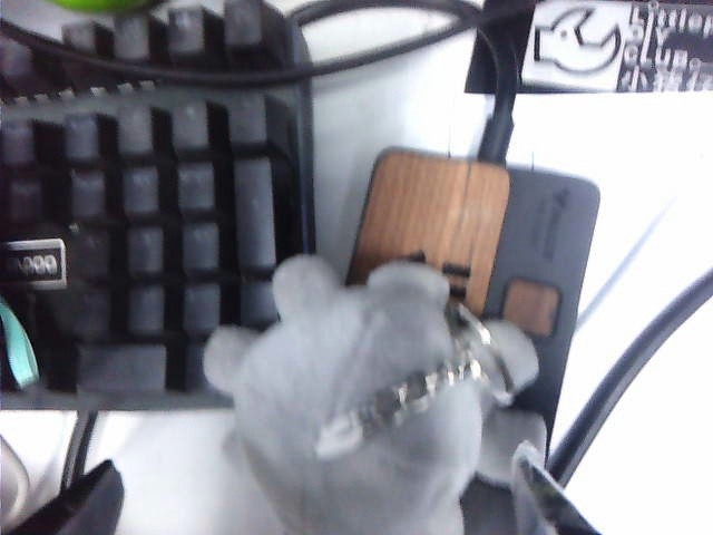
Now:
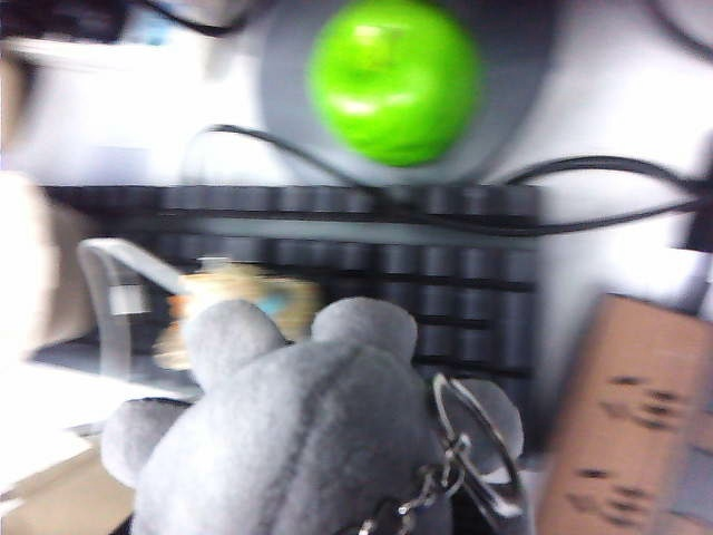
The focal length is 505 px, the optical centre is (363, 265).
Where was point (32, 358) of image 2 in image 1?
out of view
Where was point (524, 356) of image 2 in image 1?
[281, 246]
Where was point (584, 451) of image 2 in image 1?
hidden
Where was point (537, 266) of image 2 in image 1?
[286, 120]
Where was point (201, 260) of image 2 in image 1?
out of view
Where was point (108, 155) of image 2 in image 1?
out of view
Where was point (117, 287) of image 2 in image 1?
out of view
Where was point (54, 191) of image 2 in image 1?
out of view
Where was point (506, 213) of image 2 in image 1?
[234, 46]
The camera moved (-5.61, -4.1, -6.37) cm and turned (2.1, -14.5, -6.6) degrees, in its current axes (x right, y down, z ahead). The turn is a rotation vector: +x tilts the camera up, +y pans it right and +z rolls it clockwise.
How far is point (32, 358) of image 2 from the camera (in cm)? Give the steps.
In image 1: out of view, so can't triangulate
Depth by eye ~ 36.7 cm
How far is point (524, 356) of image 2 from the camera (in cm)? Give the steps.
In image 1: (281, 246)
Lens distortion: small
Without the rotation = (281, 246) rotated by (-2.1, 14.5, 6.6) degrees = (411, 263)
Shift in x = 411 - 524 = -113 px
Pixels from centre = 411 - 363 = 48 px
Depth = (focal length * move right - pixels from centre * move ahead) / shift = (505 * (-5.61) - 48 * (-6.37)) / (-113) = (-2833.05 - (-305.76)) / (-113) = -2527.29 / (-113) = 22.4 cm
